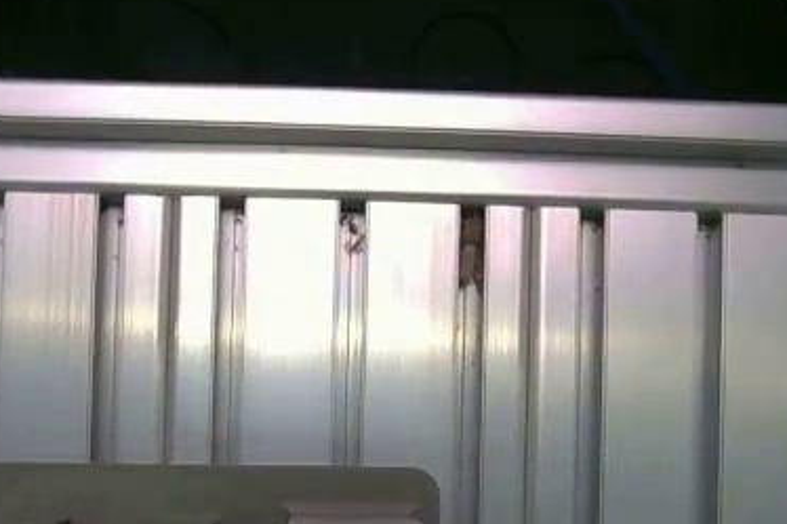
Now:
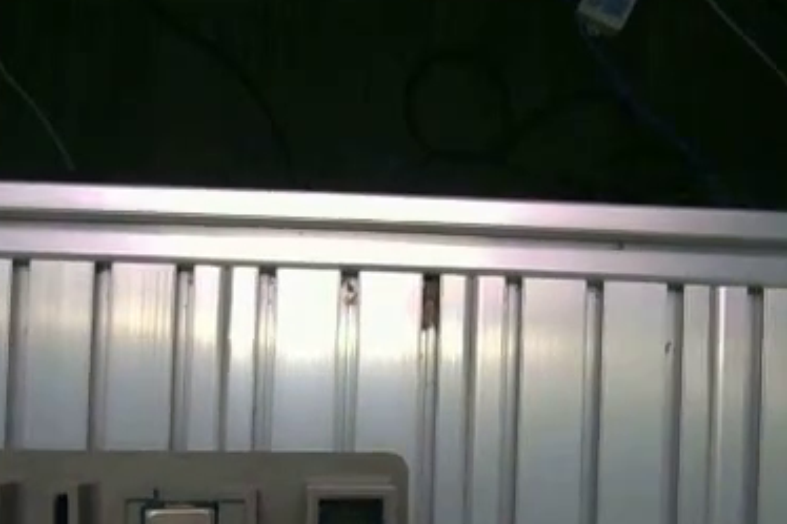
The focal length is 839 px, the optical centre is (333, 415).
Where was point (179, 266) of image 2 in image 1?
[104, 197]
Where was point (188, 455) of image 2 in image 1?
[116, 469]
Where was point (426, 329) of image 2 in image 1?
[464, 288]
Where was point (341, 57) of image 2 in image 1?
[337, 18]
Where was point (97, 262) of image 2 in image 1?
out of view
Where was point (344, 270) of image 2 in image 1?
[344, 201]
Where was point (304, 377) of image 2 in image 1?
[286, 366]
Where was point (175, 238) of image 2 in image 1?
[98, 158]
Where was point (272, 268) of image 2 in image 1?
[239, 199]
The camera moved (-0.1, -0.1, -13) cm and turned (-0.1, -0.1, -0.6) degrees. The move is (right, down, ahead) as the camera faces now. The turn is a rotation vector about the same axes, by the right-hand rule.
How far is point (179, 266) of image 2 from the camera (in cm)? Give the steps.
Same point in image 1: (104, 197)
Lens distortion: small
Corrected for the turn = (104, 197) rotated by (0.1, 0.1, 0.6) degrees = (108, 193)
Shift in y = 193 - 266 = -73 px
Pixels from centre = 193 - 415 = -222 px
Depth = (focal length * move down - pixels from centre * move ahead) / shift = (839 * (-0.1) - (-222) * (-13)) / (-73) = (-83.9 - 2886) / (-73) = -2969.9 / (-73) = 40.7 cm
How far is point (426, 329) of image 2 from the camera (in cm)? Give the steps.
Same point in image 1: (464, 288)
Lens distortion: small
Corrected for the turn = (464, 288) rotated by (0.1, 0.1, 0.6) degrees = (467, 288)
Shift in x = 467 - 426 = 41 px
Pixels from centre = 467 - 333 = 134 px
Depth = (focal length * move right - pixels from centre * move ahead) / shift = (839 * (-0.1) - 134 * (-13)) / 41 = (-83.9 - (-1742)) / 41 = 1658.1 / 41 = 40.4 cm
